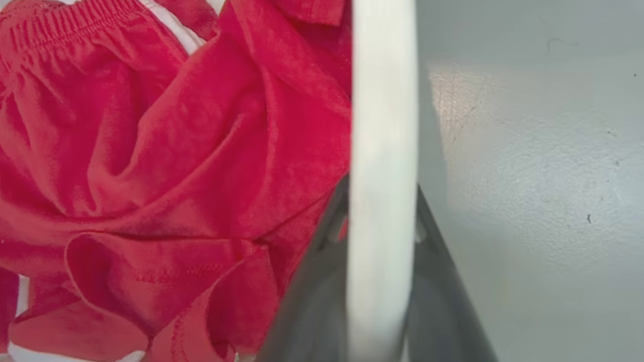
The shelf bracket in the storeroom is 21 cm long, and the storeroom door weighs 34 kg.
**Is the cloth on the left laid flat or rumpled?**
It is rumpled, with loose folds and creases.

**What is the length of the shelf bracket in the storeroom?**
The shelf bracket is 21 cm long.

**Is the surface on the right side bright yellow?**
No, it is grey.

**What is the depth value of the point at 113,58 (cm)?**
19.3 cm

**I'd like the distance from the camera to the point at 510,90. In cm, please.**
21.9 cm

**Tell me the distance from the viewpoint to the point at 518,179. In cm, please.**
21.5 cm

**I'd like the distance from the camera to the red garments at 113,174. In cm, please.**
18.5 cm

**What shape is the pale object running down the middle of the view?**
It is a long, narrow vertical strip.

